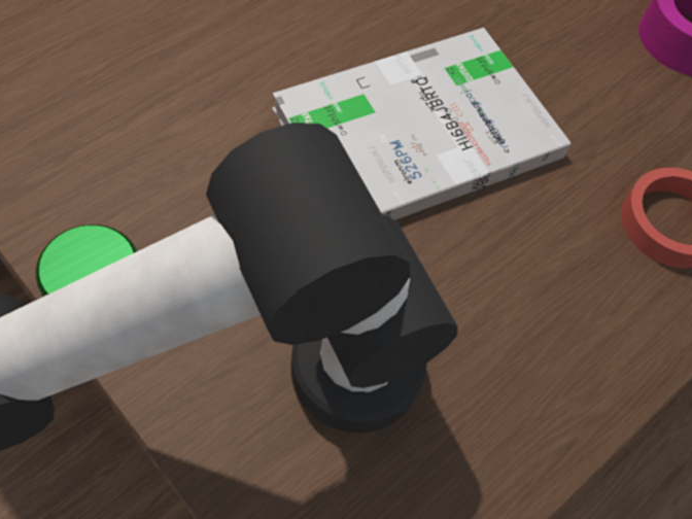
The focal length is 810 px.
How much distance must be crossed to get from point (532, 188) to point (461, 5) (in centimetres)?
24.9

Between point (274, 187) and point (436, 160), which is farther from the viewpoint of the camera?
point (436, 160)

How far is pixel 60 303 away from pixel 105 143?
1.009 feet

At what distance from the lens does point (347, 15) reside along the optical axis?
88.4 centimetres

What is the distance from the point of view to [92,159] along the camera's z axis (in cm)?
75.9

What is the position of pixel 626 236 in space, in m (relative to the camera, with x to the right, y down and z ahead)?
(0.262, -0.022, 0.773)

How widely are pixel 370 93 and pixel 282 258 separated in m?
0.440

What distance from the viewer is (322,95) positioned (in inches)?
31.32

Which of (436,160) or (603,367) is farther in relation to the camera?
(436,160)

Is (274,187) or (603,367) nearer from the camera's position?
(274,187)

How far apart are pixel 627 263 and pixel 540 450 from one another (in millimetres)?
206

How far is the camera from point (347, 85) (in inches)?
31.67

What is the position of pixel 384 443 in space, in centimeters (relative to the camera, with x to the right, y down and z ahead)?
(3.1, 14.6, 65.0)

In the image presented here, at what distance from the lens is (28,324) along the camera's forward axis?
20.15 inches

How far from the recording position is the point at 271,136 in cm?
42.4

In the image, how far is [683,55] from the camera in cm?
86.8

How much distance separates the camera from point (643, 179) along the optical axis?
0.778 m

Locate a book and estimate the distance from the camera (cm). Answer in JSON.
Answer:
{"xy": [430, 122], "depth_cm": 79.1}
